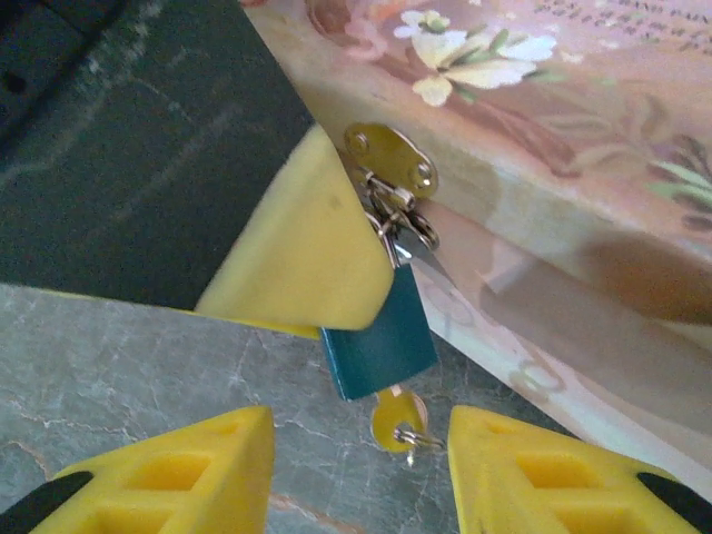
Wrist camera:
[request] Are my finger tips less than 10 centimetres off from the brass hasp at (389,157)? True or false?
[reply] true
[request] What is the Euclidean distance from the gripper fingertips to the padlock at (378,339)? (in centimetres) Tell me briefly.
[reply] Something like 1.9 centimetres.
